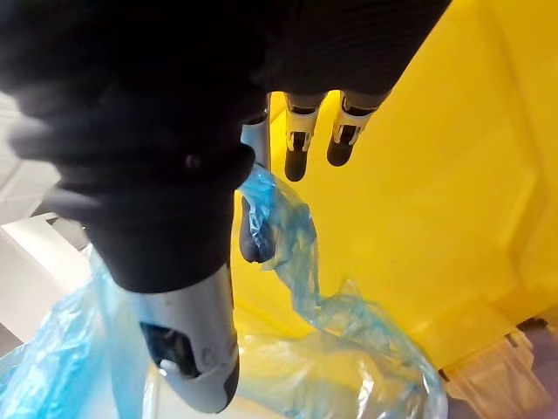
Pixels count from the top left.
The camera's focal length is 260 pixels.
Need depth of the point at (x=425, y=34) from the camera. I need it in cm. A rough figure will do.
~7 cm
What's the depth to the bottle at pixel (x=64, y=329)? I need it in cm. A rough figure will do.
not in view
